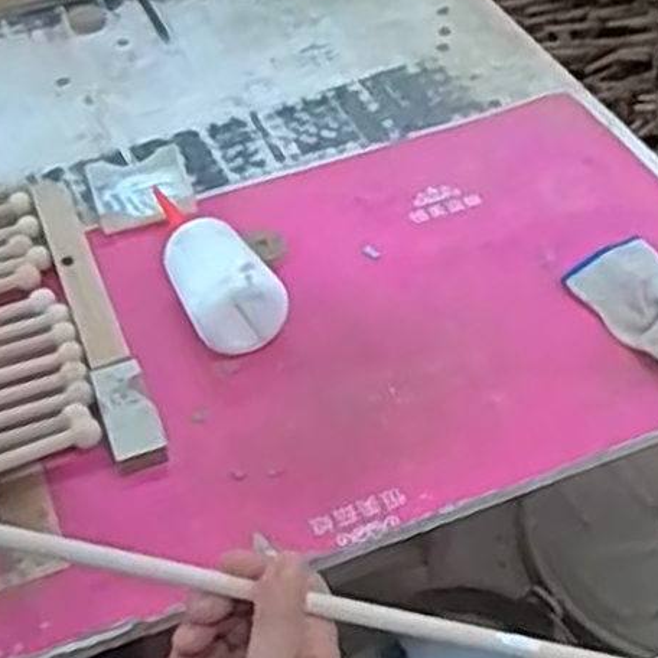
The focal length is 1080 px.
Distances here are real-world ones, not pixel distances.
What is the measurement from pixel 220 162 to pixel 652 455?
73.8 cm

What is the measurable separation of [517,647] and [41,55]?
0.744 metres

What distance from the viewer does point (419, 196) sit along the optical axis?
0.835m

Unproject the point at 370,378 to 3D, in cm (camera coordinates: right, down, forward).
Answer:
(2.7, 3.3, 70.8)

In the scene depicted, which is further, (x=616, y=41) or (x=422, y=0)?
(x=616, y=41)

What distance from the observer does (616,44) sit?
152.5cm

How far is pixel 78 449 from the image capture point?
2.188 ft

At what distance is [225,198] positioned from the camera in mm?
854

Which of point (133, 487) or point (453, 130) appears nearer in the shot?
point (133, 487)

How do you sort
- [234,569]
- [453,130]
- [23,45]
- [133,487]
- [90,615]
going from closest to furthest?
1. [234,569]
2. [90,615]
3. [133,487]
4. [453,130]
5. [23,45]

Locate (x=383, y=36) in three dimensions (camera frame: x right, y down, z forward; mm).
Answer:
(50, -270, 1005)

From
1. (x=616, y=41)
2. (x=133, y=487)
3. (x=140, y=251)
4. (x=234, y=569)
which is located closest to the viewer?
(x=234, y=569)

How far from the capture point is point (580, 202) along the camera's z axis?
2.670 feet

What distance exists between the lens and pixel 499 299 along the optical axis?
0.756 m

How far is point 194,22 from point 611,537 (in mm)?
743

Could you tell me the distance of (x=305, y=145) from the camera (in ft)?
2.949

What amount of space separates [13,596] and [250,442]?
6.55 inches

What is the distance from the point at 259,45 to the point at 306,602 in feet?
2.126

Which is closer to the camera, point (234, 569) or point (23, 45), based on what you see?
point (234, 569)

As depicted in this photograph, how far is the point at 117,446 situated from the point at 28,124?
389 mm

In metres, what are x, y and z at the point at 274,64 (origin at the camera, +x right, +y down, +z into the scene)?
(-0.049, -0.239, 0.984)

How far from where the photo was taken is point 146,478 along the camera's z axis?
65.7 centimetres

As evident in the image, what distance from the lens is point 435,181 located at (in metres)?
0.846
